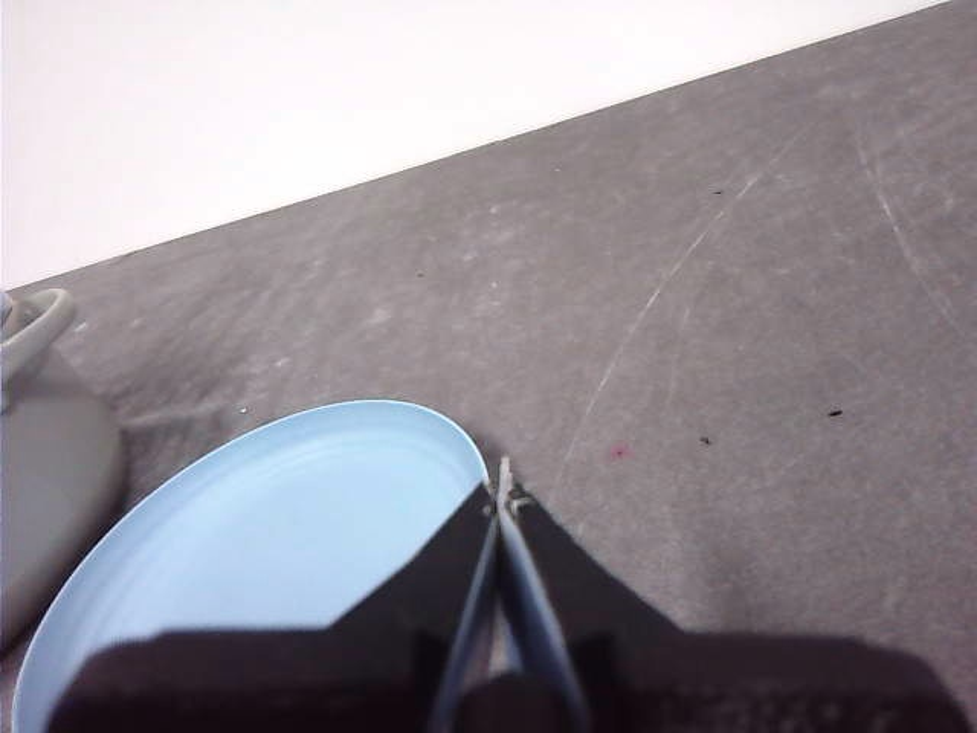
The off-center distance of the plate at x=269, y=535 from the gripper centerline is 4.2 inches left.
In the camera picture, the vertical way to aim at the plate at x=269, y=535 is down.
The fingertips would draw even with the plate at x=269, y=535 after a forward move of 6.1 inches.
